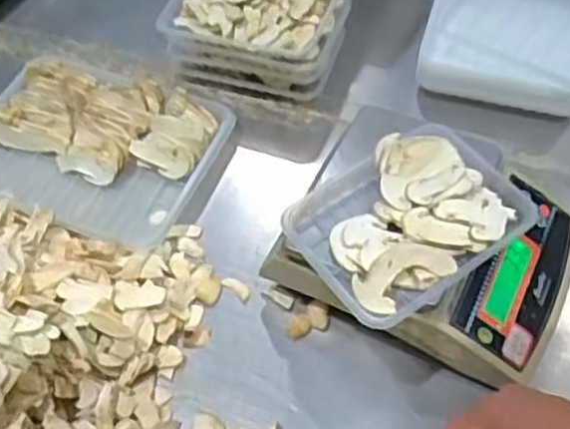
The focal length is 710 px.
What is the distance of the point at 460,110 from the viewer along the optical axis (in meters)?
0.803

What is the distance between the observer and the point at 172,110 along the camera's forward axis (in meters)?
0.774

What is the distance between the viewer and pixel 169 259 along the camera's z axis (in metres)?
0.691

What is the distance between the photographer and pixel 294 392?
623 mm

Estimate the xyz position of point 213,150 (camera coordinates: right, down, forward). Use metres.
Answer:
(-0.074, -0.067, 0.745)

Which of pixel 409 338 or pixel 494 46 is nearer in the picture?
pixel 409 338

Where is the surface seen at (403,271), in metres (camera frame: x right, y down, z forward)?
(0.093, 0.045, 0.561)

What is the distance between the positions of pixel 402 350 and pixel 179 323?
0.202 m

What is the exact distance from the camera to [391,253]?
55.5cm

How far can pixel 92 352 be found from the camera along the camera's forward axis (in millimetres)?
609

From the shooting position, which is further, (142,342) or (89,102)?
(89,102)

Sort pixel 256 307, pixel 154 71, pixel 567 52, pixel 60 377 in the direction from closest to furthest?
1. pixel 60 377
2. pixel 256 307
3. pixel 567 52
4. pixel 154 71

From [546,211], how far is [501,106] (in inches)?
6.73

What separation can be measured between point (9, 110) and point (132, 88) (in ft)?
0.429

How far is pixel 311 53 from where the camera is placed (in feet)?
2.455

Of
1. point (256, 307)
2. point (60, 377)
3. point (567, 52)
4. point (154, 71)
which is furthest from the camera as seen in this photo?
point (154, 71)

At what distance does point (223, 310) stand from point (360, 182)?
0.178 m

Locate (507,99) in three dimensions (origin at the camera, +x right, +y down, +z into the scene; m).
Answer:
(0.241, -0.124, 0.775)

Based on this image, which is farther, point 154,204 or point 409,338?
point 154,204

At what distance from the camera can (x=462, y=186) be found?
59.7 cm

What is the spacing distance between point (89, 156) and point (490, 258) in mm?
419

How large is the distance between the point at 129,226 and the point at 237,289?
131 mm

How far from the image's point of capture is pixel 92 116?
767 mm
